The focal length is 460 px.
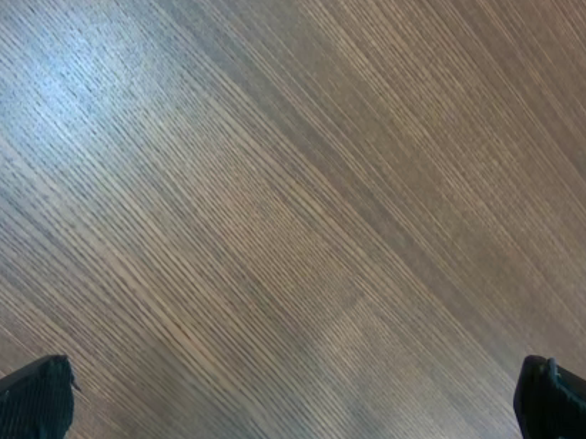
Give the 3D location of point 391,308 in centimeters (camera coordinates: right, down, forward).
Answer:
(6.1, 5.5, 28.7)

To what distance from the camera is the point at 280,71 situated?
26.8 centimetres

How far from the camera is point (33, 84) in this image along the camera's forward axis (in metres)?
0.233

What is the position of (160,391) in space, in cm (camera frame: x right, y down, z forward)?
(-7.1, 9.3, 25.0)

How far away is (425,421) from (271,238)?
6.09 inches

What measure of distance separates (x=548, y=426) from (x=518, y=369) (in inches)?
10.27

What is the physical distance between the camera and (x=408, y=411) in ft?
0.954

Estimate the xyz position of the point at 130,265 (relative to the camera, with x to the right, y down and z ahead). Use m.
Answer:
(-0.086, 0.024, 0.246)

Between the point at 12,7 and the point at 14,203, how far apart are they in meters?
0.098

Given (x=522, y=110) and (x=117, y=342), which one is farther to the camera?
(x=522, y=110)

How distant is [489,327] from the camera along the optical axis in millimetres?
307

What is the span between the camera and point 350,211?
11.01 inches

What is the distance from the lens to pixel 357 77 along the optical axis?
28.1 centimetres

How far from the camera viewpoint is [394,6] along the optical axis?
287 mm

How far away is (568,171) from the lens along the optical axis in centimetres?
32.4

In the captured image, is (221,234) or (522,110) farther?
(522,110)

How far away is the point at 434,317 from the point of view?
0.969ft

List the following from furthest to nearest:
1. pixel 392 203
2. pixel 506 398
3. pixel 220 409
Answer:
pixel 506 398 > pixel 392 203 > pixel 220 409

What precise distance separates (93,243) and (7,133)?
0.068m

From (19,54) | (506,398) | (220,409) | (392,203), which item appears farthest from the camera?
(506,398)

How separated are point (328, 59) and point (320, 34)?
0.015 meters

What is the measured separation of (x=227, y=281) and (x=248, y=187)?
5.4cm

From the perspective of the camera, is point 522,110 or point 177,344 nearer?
point 177,344
